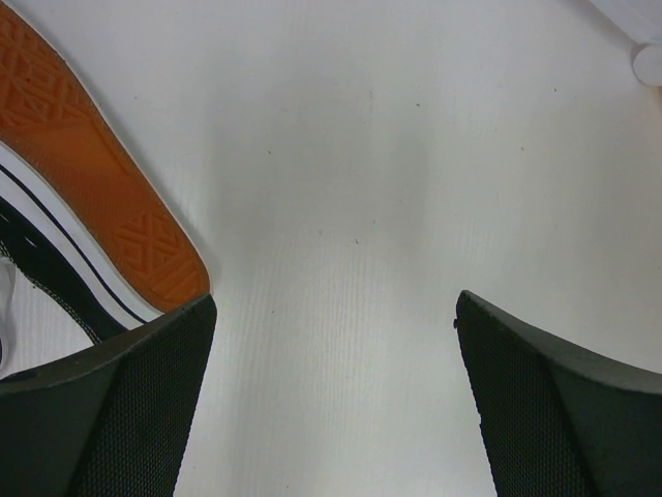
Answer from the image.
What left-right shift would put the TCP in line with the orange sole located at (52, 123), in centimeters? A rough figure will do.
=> left: 15 cm
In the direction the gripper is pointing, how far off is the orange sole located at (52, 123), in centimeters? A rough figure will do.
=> roughly 10 cm
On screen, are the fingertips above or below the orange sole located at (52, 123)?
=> below
